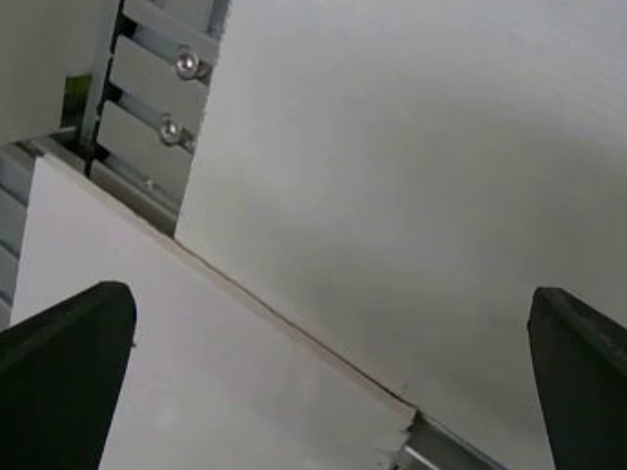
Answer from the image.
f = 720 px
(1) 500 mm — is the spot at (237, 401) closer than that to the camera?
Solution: Yes.
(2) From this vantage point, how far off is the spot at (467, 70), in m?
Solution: 0.200 m or so.
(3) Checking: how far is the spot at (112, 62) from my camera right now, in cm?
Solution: It's 30.0 cm away.
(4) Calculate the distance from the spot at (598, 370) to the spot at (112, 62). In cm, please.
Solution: Best guess: 25.1 cm.
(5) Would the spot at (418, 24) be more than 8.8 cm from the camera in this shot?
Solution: Yes.
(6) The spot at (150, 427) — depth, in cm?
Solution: That's 31.9 cm.
